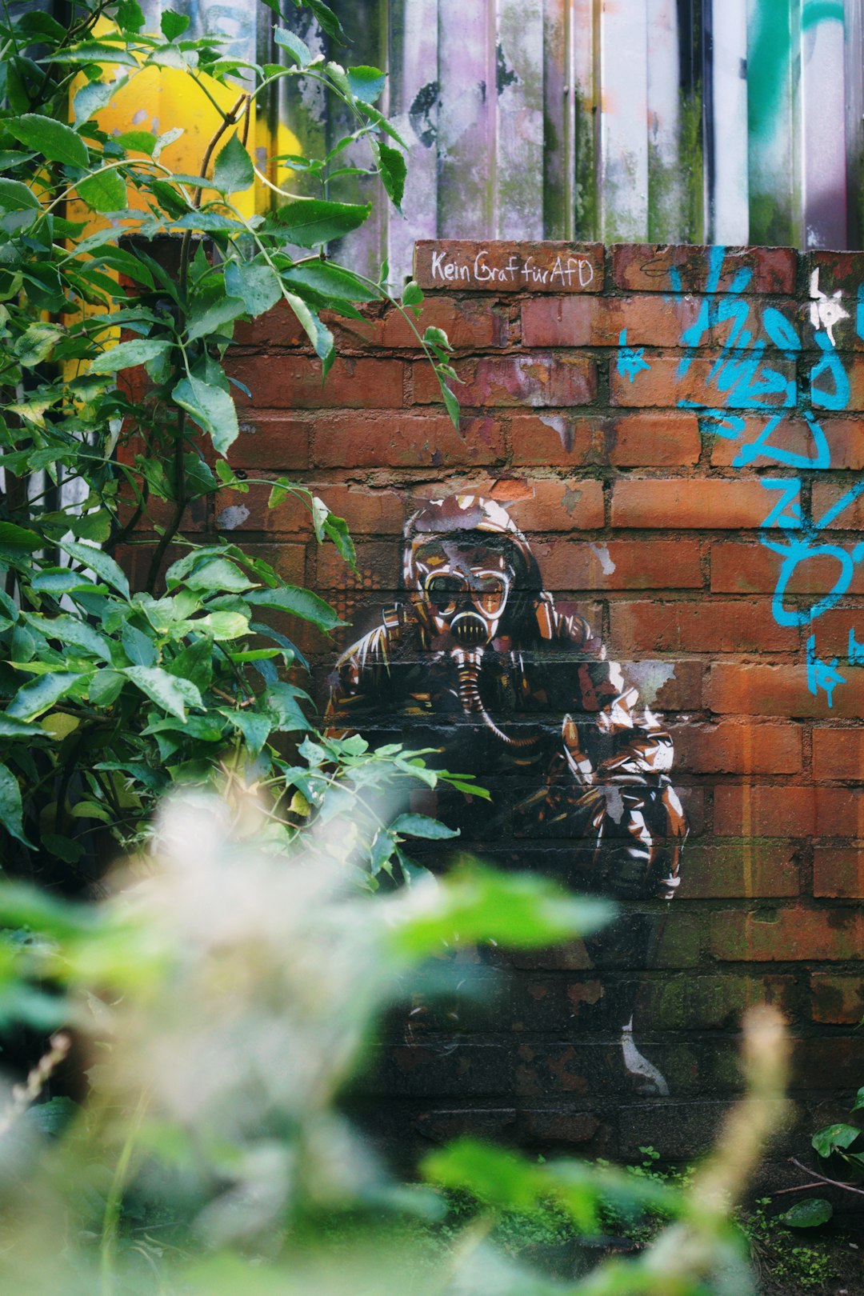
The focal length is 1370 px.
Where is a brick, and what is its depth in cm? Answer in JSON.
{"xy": [403, 441], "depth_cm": 163.6}
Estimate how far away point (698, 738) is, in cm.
164.6
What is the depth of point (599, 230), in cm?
169.6
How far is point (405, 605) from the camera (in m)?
1.63
